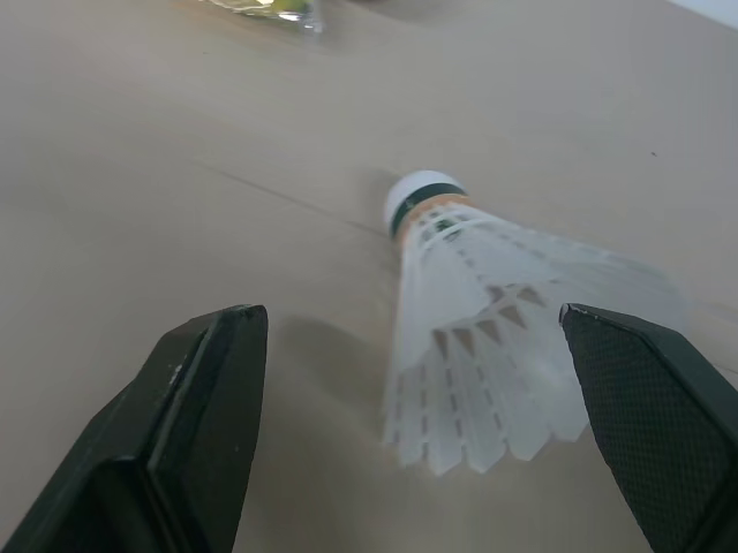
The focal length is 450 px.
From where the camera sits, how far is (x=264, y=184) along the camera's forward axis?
13.3cm

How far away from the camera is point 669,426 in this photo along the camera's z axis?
6.6 centimetres

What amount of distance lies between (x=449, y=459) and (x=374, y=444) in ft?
0.06

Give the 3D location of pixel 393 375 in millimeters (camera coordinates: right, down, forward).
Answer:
(6, 23, 107)

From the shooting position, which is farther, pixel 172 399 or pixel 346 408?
pixel 346 408

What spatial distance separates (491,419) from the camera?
0.11 metres

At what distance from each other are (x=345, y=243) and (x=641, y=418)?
8.5 cm

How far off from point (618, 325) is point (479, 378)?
0.126 ft

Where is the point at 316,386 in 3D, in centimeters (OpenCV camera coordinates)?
(-1.3, 2.6, 10.6)

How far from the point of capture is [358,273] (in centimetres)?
12.7

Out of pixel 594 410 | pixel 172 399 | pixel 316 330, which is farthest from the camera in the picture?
pixel 316 330

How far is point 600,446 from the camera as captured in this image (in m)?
0.08

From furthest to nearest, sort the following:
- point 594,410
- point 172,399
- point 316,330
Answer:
1. point 316,330
2. point 594,410
3. point 172,399

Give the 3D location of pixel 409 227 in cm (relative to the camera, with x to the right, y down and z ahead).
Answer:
(1.1, -1.3, 12.0)

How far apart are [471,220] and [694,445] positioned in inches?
2.85

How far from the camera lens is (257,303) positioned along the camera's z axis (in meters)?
0.11

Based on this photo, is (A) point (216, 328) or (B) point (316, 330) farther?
(B) point (316, 330)

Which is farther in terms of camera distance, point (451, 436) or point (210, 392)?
point (451, 436)

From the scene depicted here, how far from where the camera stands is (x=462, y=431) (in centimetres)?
10.5

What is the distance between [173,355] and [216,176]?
7.6 cm

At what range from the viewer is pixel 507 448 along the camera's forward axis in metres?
0.11

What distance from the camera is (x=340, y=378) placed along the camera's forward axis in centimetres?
11.0
